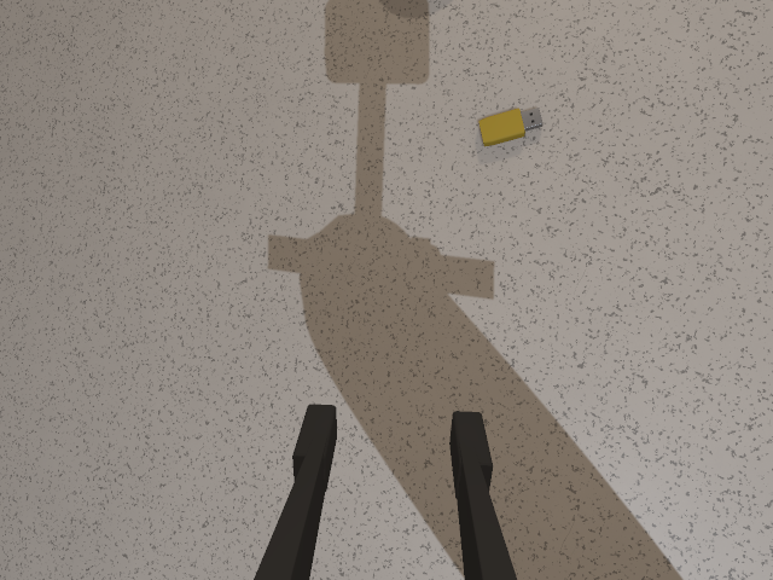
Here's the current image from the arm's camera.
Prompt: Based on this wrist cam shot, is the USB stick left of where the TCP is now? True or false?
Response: false

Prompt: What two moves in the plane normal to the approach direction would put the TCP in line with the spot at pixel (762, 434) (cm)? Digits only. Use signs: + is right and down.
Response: 20.2, 7.9

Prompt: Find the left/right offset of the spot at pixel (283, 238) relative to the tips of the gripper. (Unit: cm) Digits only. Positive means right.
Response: -8.9

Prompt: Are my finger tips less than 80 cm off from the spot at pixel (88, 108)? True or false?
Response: true

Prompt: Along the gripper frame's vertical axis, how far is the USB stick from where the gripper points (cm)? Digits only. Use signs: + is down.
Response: -7.2

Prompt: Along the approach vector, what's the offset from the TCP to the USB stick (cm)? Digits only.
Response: 21.3

